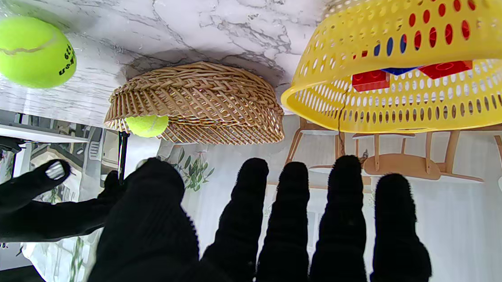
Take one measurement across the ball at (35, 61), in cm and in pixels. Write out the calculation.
Physical size ≈ 6.1 cm
Endpoints: (35, 18), (35, 87)
Apparent size = 87 - 18 = 69 px
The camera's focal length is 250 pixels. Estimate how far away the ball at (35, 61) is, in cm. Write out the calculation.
Distance = focal length * physical size / apparent size = 250 * 6.1 / 69 = 22.1 cm
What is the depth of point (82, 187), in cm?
163.4
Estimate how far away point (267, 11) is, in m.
0.196
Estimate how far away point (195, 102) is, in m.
0.268
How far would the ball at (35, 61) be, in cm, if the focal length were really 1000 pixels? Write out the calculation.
Distance = focal length * physical size / apparent size = 1000 * 6.1 / 69 = 88.4 cm
